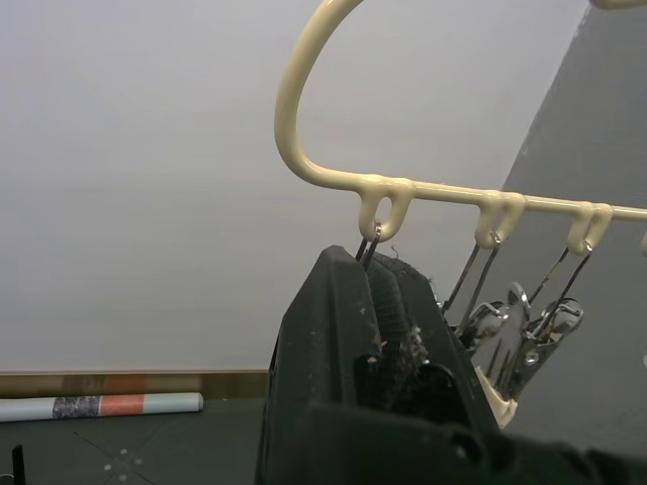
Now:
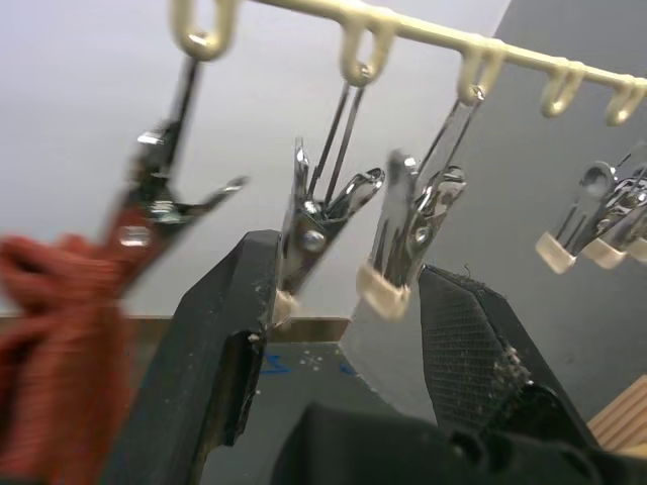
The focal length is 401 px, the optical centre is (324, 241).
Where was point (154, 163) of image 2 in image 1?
moved
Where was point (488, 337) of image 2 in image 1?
on the gripper
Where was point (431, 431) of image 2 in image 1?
on the gripper
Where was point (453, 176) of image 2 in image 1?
moved
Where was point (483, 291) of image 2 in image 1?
on the gripper
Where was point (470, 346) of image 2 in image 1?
on the gripper
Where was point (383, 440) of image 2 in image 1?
on the gripper
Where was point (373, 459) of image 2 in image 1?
on the gripper
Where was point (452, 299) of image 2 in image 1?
on the gripper
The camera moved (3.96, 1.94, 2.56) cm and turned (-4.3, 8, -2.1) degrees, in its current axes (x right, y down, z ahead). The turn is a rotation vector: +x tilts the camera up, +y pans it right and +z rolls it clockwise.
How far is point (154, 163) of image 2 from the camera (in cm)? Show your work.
Match in image 1: it moved, so can't triangulate
Depth by eye ≈ 16.6 cm
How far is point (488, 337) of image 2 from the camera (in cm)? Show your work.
Match in image 1: it moves with the camera, so can't triangulate
Depth by eye ≈ 7.3 cm
